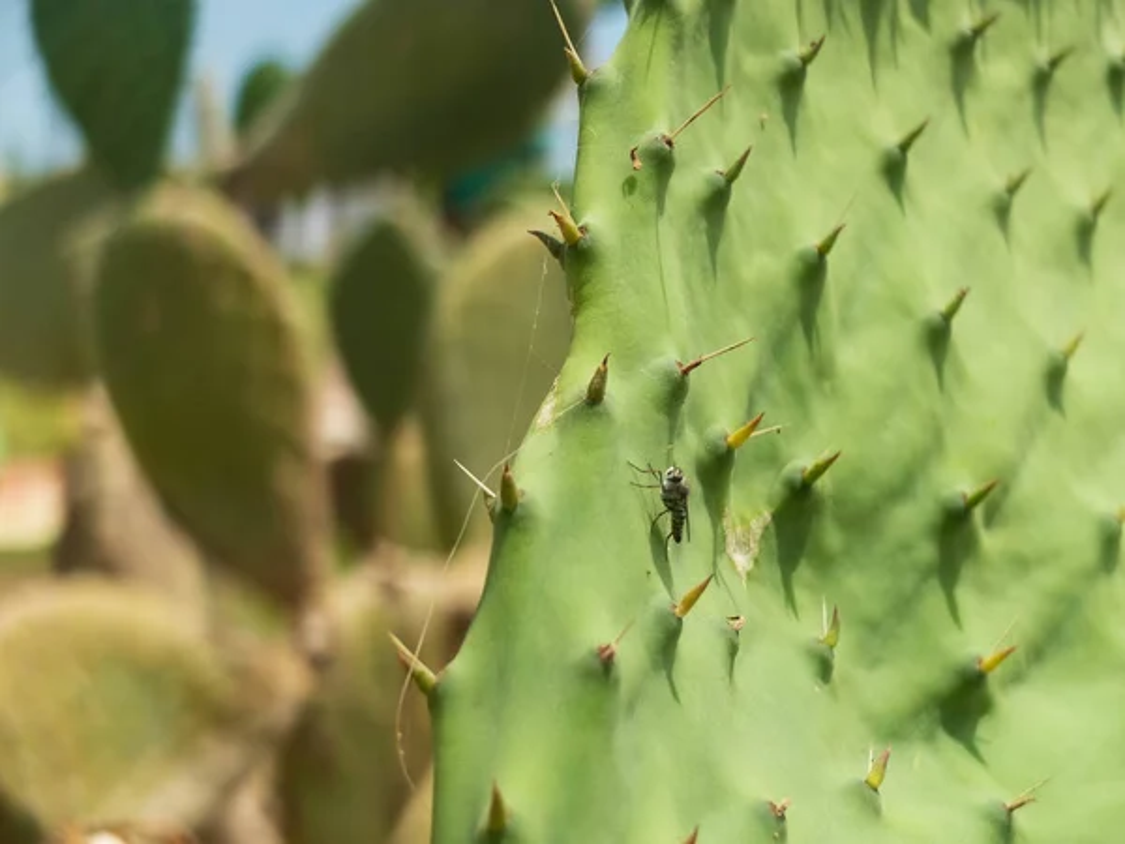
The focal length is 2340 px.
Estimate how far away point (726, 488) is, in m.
0.89
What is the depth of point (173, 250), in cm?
153.7
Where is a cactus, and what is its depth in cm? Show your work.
Position in the image: (214, 389)
Edges: (154, 194), (285, 606)
Size in the image = sqrt((285 - 154)**2 + (606 - 194)**2) = 432 px
Physical size ~ 29.0 cm
Distance = focal length * physical size / size in the image = 2340 * 29.0 / 432 = 157.1 cm
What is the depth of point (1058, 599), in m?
0.98
